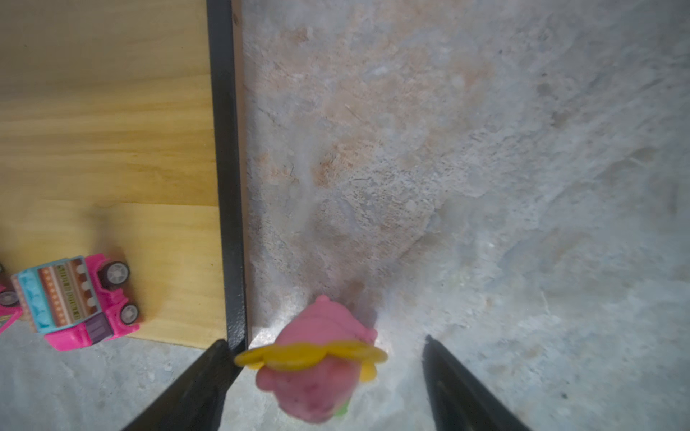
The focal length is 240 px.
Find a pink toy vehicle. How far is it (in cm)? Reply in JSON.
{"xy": [77, 306], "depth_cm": 11.5}
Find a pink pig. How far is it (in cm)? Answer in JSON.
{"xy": [312, 392], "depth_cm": 8.1}
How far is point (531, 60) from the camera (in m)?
0.102
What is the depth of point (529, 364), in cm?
11.7
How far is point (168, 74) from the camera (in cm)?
12.2
